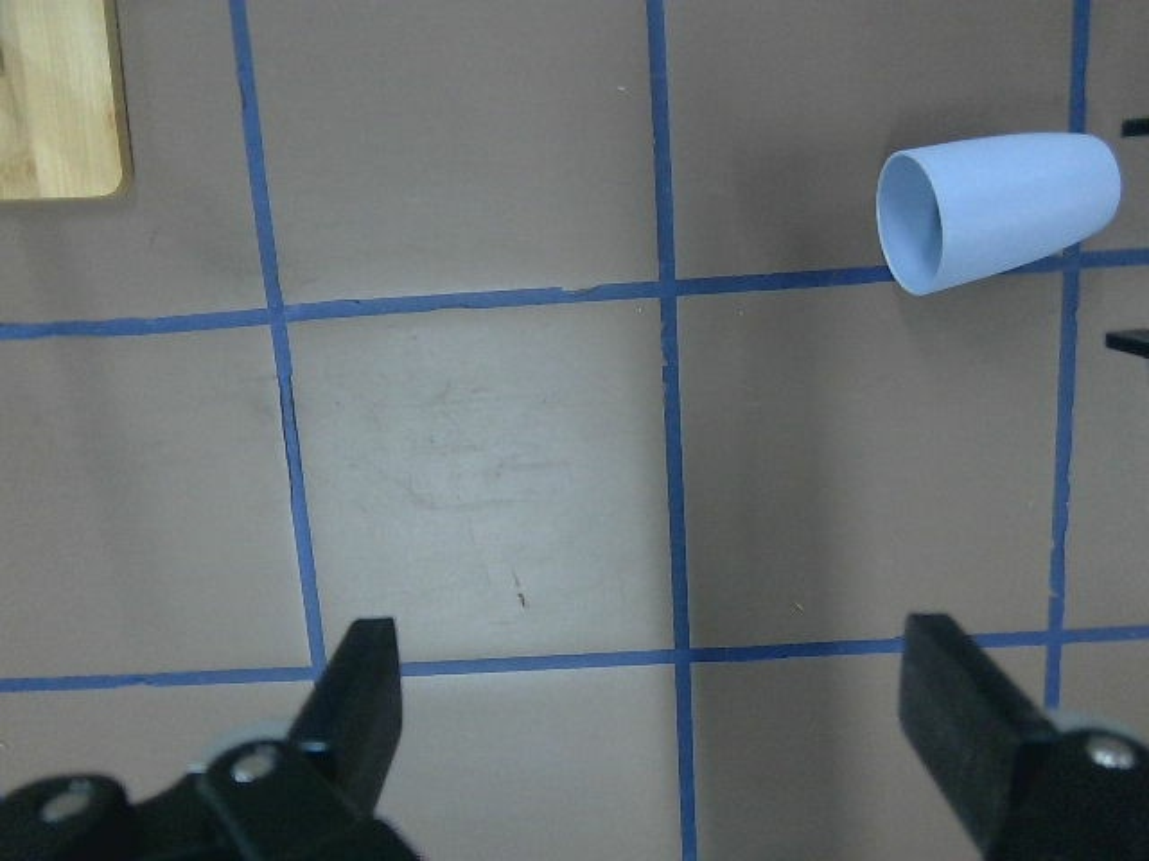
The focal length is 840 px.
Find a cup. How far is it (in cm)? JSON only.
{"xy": [979, 207], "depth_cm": 42.0}
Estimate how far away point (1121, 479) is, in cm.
51.9
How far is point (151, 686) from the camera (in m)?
0.557
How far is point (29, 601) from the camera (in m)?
0.548
